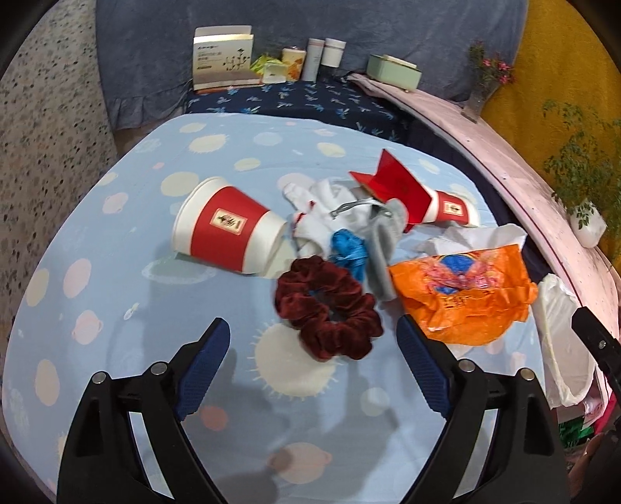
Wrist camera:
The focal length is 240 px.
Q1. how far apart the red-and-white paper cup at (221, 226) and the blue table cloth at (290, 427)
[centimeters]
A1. My estimate is 16.0 centimeters.

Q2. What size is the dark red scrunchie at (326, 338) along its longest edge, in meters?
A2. Maybe 0.086 meters.

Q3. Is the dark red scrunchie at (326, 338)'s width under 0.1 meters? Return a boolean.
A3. true

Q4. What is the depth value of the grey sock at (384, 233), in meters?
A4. Its depth is about 0.194 meters.

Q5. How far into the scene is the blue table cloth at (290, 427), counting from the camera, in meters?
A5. Somewhere near 0.132 meters.

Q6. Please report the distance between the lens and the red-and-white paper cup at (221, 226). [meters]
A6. Roughly 0.180 meters from the viewpoint.

